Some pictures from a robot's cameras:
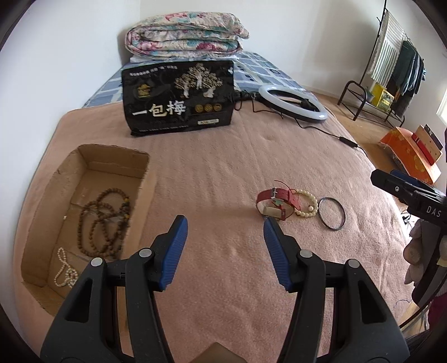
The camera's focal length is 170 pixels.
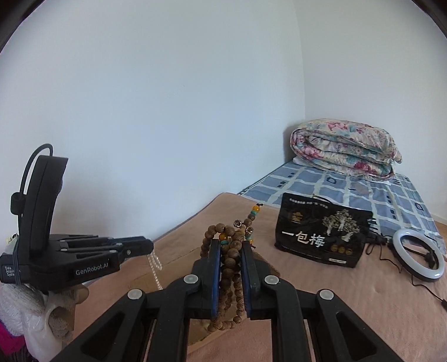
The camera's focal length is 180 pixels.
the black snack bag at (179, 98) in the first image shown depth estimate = 32cm
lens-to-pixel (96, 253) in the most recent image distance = 12cm
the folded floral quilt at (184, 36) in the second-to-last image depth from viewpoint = 74cm
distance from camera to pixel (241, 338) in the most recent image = 22cm
